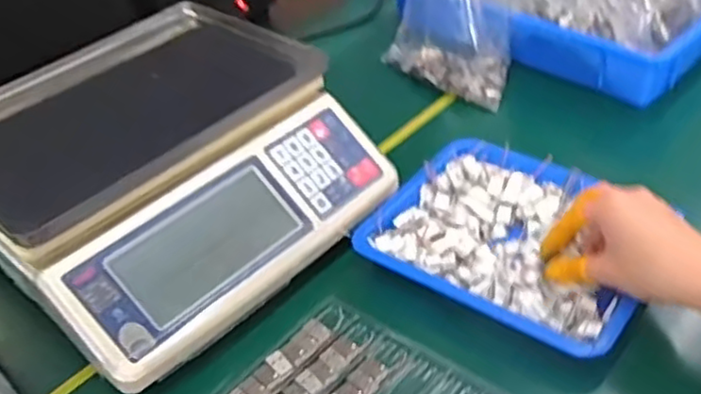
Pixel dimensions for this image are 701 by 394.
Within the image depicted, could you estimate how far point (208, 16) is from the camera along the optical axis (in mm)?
689

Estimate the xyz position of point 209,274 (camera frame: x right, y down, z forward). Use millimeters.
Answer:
(-102, 57, 504)

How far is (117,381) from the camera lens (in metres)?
0.457

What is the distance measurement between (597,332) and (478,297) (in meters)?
0.086

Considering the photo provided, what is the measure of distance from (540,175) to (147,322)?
13.36 inches

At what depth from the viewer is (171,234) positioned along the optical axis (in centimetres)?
50.3

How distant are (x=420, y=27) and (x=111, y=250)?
476 mm

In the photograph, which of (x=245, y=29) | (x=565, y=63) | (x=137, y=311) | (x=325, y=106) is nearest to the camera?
(x=137, y=311)

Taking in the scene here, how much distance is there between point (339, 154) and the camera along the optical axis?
57.4 centimetres

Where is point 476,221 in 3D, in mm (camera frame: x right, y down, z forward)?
(105, 21, 554)

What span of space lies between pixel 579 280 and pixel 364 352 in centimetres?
16.5

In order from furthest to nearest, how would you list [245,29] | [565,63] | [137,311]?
[565,63]
[245,29]
[137,311]

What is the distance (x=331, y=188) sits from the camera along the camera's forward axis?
56.0 cm

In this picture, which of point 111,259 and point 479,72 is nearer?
point 111,259

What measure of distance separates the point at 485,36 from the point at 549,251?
1.054 feet

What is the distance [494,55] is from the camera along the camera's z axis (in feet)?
2.415

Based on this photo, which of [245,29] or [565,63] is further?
[565,63]

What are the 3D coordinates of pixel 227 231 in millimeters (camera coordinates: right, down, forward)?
(-91, 26, 520)

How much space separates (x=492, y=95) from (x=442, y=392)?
0.365 metres

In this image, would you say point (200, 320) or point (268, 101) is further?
point (268, 101)

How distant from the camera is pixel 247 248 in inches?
20.54

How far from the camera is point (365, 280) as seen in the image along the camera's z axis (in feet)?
1.761

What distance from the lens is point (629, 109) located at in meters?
0.719
